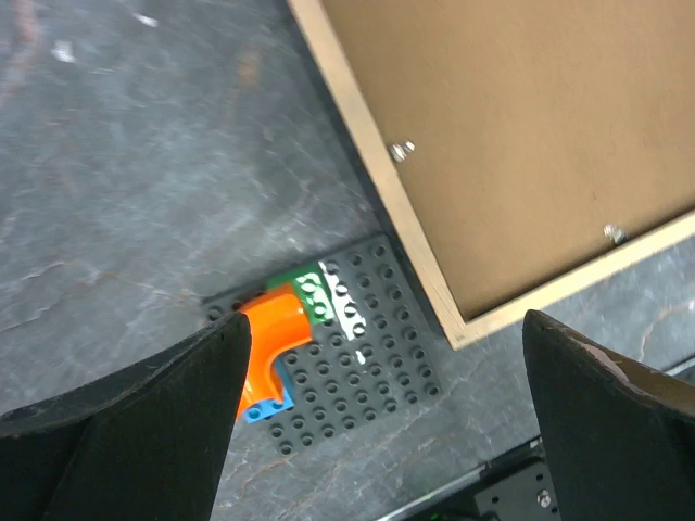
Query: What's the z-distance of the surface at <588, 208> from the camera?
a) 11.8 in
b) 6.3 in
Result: a)
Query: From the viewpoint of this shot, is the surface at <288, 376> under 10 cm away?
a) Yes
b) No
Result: b)
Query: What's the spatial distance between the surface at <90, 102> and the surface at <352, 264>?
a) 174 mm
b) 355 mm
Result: a)
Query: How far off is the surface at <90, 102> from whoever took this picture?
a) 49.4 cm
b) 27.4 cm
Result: b)
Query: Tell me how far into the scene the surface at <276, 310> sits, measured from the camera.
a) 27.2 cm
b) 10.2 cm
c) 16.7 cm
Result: a)
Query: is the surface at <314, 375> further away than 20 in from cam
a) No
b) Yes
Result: a)
